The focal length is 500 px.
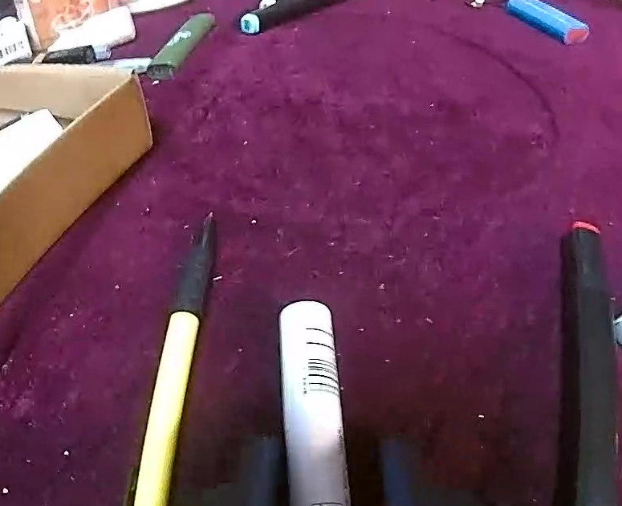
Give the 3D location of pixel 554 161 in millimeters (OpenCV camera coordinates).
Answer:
(114, -46, 212)

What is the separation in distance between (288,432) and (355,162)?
125 millimetres

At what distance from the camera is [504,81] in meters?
0.267

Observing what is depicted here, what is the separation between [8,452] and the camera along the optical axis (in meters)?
0.119

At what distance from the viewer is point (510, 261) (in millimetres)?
168

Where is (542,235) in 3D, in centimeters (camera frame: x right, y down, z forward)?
(9.0, -0.9, 17.8)

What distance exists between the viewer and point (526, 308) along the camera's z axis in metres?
0.153

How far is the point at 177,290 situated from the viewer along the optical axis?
0.512ft

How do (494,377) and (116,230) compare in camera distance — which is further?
(116,230)

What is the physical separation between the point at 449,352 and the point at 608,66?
0.299 meters

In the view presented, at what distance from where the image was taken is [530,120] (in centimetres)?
23.8

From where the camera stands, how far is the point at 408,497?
0.087 m

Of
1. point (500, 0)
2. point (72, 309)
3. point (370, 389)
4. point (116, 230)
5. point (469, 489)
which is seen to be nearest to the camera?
point (469, 489)

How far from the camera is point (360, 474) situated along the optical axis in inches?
4.64

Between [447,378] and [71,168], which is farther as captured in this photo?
[71,168]

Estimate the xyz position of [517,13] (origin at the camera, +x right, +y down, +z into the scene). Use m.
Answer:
(0.168, -0.206, 0.352)

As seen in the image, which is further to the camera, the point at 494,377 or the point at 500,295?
the point at 500,295

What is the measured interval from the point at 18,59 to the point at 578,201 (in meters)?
0.361

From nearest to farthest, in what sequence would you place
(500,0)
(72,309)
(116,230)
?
1. (72,309)
2. (116,230)
3. (500,0)

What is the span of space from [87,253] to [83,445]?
77 mm

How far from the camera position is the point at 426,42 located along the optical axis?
301 millimetres

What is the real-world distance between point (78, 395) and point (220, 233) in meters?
0.077

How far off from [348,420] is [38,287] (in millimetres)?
122
